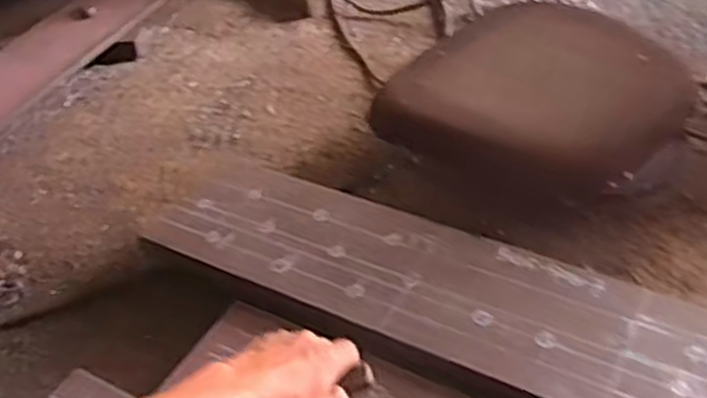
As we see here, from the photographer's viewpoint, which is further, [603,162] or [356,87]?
[356,87]

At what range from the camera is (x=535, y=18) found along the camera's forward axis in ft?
4.03

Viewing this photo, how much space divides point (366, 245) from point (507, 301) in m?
0.20

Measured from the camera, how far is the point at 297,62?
163.4 centimetres

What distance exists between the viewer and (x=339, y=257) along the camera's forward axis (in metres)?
1.02

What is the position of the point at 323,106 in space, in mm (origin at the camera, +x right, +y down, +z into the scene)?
(-57, -172, 1468)

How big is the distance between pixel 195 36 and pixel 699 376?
50.59 inches

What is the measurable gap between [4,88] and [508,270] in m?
1.10

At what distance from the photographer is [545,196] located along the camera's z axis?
1.05 meters

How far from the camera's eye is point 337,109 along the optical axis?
4.764 ft

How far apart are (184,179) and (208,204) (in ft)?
0.92

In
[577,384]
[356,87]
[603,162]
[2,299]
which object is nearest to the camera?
[577,384]

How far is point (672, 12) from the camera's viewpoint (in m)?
1.68

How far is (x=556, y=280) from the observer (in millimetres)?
966

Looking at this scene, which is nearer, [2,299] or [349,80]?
[2,299]

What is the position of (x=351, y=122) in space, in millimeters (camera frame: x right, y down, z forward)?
(-4, -138, 1420)

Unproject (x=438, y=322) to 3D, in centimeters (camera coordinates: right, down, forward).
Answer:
(9.9, 14.5, 94.0)

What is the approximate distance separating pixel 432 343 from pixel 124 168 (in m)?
0.72

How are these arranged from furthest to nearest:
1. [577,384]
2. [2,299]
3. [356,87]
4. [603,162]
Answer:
[356,87] → [2,299] → [603,162] → [577,384]

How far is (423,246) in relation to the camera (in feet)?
3.42

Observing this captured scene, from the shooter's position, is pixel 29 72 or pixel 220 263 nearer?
pixel 220 263

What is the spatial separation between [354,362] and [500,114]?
50.1 centimetres

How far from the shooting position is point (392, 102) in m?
1.15
